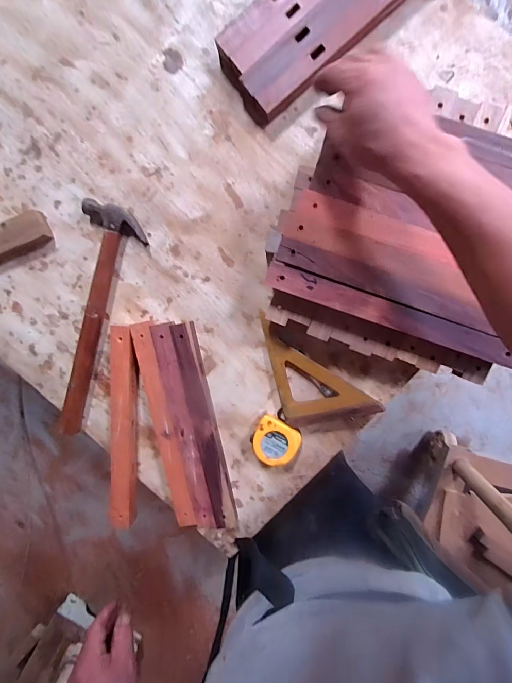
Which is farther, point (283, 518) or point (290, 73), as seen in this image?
point (283, 518)

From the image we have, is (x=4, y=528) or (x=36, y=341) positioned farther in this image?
(x=4, y=528)

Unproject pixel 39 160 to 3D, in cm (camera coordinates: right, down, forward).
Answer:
(-32.8, -27.3, 52.4)

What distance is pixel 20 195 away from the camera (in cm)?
53.4

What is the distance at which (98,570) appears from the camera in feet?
4.495

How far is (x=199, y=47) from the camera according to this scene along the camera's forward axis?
486 millimetres

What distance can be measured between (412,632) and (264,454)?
0.293 metres

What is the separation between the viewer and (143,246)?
0.528m

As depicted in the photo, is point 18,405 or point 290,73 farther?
point 18,405

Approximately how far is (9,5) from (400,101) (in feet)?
1.955

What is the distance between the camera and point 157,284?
534 millimetres

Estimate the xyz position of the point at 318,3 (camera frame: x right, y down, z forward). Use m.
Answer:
(0.079, -0.429, 0.440)

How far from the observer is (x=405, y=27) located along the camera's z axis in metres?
0.460

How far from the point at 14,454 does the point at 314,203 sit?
1.561 metres

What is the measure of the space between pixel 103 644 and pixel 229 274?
19.54 inches

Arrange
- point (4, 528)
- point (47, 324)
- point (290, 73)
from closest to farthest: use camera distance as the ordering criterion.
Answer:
point (290, 73)
point (47, 324)
point (4, 528)

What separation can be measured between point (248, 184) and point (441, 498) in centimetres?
108.4

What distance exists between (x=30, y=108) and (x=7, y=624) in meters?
1.770

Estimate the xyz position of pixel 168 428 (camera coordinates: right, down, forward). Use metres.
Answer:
(-0.133, 0.132, 0.528)

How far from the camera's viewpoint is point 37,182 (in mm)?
529

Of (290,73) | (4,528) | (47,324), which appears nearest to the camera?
(290,73)

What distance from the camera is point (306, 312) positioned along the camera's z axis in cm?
46.4

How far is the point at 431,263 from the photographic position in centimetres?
41.1
